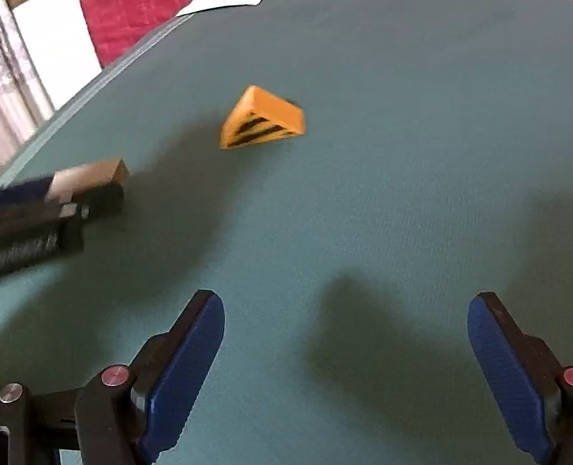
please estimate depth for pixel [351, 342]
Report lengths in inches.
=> I'd estimate 6 inches.
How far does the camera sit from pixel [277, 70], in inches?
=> I'd say 13 inches.
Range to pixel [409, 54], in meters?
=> Roughly 0.30 meters from the viewpoint.
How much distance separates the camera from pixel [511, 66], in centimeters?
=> Around 26 centimeters.
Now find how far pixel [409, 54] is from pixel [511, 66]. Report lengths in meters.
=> The distance is about 0.09 meters.
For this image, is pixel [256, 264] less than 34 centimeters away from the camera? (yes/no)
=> yes
